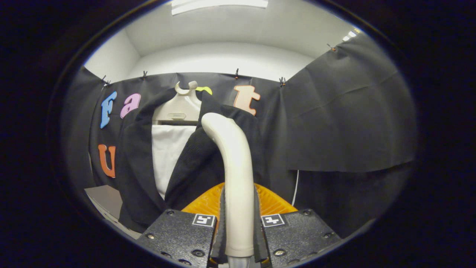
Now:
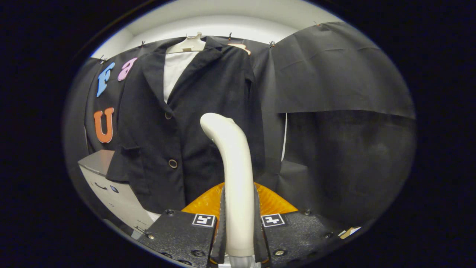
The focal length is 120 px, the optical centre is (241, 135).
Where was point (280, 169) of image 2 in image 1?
hidden
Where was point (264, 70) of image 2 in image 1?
[275, 120]
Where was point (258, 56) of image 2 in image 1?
[268, 100]
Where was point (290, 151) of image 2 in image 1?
[300, 204]
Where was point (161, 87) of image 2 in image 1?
[149, 181]
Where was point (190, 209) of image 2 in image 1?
on the gripper
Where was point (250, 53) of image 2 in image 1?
[259, 97]
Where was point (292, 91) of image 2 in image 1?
[305, 146]
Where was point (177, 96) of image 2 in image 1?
[171, 194]
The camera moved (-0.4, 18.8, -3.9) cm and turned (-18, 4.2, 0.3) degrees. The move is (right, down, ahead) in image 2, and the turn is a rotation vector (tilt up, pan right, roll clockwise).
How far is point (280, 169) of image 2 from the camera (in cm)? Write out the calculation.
Same point in image 1: hidden, so can't triangulate
Estimated depth ≈ 87.4 cm
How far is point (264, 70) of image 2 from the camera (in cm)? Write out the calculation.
Same point in image 1: (275, 120)
Lens distortion: too large to triangulate
Estimated depth ≈ 81.8 cm
